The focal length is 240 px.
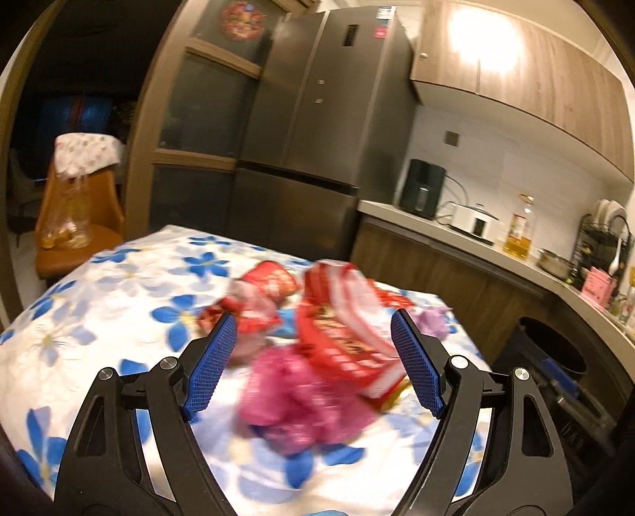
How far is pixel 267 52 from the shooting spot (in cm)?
105.2

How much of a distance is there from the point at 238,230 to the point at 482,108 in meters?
1.567

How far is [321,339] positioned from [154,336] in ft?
0.606

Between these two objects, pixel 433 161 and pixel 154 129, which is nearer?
pixel 154 129

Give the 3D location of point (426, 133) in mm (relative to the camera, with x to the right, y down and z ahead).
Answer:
(714, -765, 1304)

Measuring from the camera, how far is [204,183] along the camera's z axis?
1.205 metres

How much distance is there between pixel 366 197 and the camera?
1.079 m

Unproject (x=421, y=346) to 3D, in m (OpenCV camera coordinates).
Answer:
(0.042, 0.037, 0.084)

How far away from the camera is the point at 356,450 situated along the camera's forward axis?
0.165m

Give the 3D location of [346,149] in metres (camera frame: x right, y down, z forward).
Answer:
(0.126, -0.414, 0.899)

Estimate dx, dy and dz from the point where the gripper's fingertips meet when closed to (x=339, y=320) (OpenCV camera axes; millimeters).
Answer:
(25, 32, 102)

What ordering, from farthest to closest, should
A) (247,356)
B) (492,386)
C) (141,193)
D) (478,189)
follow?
(478,189) > (141,193) > (247,356) > (492,386)

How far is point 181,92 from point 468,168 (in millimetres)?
1646

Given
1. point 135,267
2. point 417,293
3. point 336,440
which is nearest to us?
point 336,440

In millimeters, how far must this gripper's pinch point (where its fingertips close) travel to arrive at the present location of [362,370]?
69

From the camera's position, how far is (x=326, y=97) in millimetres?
901

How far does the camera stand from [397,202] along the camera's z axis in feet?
4.802

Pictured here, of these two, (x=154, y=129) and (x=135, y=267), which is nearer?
(x=135, y=267)

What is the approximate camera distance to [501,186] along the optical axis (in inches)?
43.25

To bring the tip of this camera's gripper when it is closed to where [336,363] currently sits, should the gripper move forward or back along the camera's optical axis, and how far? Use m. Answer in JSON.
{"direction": "forward", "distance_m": 0.036}

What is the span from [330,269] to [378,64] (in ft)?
3.191

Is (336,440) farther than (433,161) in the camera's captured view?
No

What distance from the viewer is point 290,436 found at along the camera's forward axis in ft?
0.474

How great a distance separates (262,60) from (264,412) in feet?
5.214

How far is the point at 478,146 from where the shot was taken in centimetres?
113.8

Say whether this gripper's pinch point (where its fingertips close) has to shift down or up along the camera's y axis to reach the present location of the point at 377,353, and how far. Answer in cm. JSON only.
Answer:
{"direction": "down", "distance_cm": 4.9}

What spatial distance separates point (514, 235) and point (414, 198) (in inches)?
23.70
